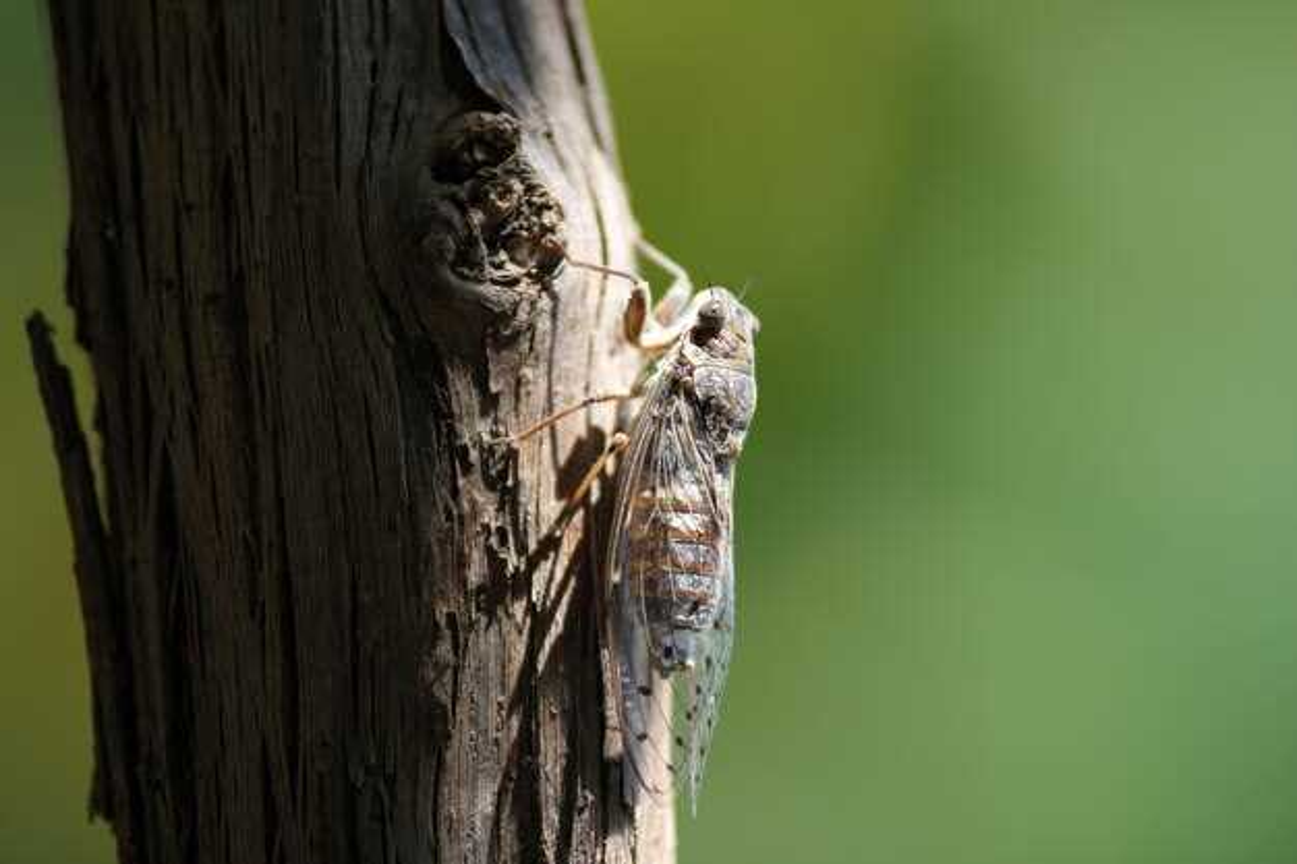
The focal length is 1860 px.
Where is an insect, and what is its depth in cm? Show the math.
Location: (676, 525)
Opposite edges: (655, 794), (684, 276)
Size in pixels = √((684 - 655)² + (794 - 276)²) = 519 px
Real size ≈ 4.6 cm
Depth = focal length × real size / size in pixels = 1860 × 4.6 / 519 = 16.5 cm
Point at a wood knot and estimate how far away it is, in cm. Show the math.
Location: (492, 206)
Opposite edges: (460, 114), (519, 286)
Size in pixels = √((519 - 460)² + (286 - 114)²) = 182 px
Real size ≈ 1.3 cm
Depth = focal length × real size / size in pixels = 1860 × 1.3 / 182 = 13.3 cm
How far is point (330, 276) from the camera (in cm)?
13.4
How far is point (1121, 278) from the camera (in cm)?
22.5
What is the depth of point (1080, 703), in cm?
21.5
